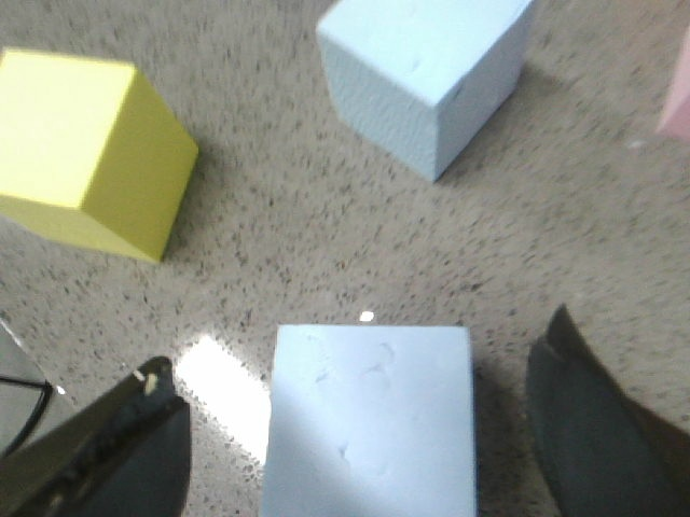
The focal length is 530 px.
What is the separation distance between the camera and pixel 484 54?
0.617 feet

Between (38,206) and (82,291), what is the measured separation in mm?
61

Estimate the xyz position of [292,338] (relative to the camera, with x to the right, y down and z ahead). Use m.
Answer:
(-0.015, 0.028, 0.160)

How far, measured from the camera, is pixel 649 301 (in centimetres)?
20.9

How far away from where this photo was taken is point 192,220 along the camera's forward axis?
249 mm

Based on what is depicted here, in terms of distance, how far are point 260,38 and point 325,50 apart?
3.44 inches

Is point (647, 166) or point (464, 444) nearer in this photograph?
point (464, 444)

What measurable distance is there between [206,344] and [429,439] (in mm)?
116

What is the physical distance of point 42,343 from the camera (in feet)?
0.782

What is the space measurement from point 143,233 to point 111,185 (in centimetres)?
3.1

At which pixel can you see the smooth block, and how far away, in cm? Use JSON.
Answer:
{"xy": [372, 421], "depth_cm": 15.0}

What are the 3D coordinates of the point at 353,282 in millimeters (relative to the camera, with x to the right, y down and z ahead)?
(5, 16, 228)

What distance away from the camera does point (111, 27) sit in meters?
0.297

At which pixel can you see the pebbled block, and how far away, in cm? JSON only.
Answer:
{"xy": [426, 70], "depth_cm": 18.8}

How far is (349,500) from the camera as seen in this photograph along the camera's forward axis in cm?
14.3

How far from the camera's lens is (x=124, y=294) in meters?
0.241

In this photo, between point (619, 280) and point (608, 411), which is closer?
point (608, 411)

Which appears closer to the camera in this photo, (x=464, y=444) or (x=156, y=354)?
(x=464, y=444)

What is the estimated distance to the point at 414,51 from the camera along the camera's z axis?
0.191m
